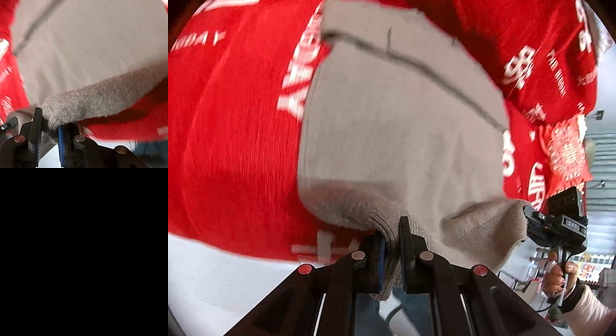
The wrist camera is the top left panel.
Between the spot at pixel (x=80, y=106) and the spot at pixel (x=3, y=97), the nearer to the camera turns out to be the spot at pixel (x=80, y=106).
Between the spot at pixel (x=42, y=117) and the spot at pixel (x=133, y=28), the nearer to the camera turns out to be the spot at pixel (x=42, y=117).
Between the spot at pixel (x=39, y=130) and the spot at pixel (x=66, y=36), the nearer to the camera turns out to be the spot at pixel (x=39, y=130).
